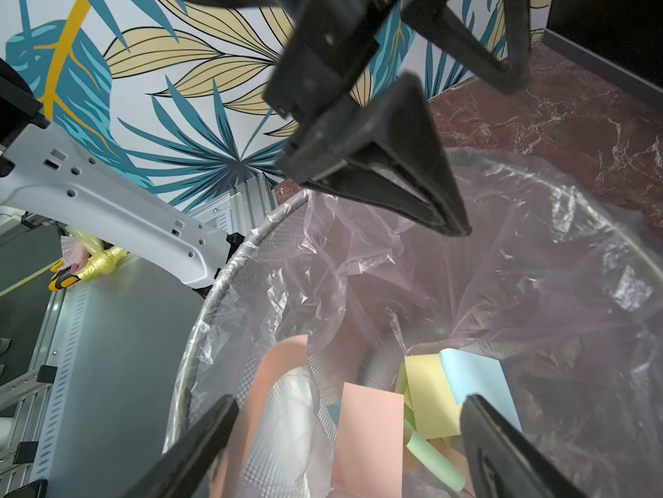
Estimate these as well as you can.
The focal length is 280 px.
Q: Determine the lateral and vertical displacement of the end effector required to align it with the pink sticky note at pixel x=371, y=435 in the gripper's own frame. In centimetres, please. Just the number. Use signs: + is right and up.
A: (1.6, -13.0)
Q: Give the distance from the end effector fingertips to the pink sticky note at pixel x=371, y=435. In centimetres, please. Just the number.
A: 14.9
